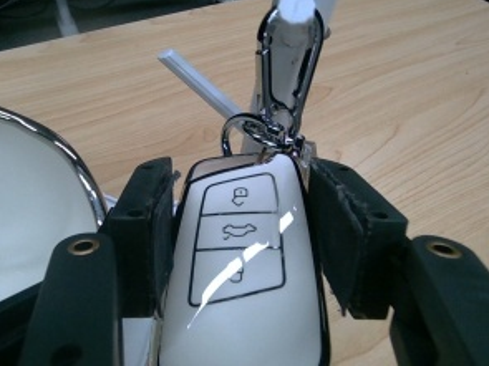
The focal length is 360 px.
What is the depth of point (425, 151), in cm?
27.4
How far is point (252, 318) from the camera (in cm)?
7.7
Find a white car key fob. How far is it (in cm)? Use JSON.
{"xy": [246, 305], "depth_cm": 7.9}
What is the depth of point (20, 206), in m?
0.172
